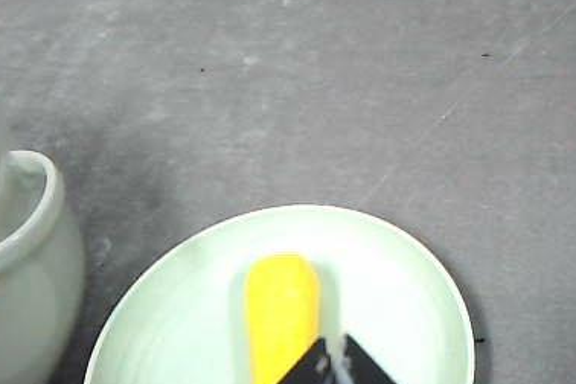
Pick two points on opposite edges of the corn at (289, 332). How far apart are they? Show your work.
Real size ≈ 3.7 cm
Opposite edges: (246, 332), (319, 332)
Size in the image = 319 − 246 = 73 px
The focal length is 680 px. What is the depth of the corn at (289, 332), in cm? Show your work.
Depth = focal length × real size / size in the image = 680 × 3.7 / 73 = 34.5 cm
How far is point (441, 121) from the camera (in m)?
0.475
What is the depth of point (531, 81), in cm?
48.7
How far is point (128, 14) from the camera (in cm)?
63.1
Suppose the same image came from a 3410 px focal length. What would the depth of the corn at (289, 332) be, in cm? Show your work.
Depth = focal length × real size / size in the image = 3410 × 3.7 / 73 = 172.8 cm
